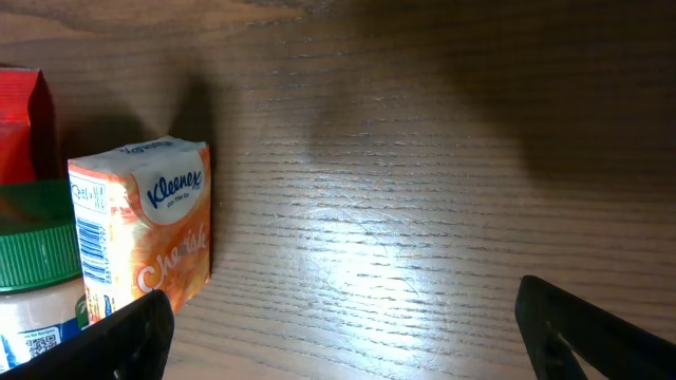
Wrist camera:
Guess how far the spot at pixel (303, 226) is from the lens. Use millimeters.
156 mm
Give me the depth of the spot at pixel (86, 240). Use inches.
4.7 in
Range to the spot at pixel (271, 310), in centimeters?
17.5 cm
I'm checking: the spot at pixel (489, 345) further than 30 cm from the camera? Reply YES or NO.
NO
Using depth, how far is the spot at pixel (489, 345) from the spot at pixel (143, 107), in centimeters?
19.1 cm
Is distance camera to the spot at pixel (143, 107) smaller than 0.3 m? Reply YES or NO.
YES
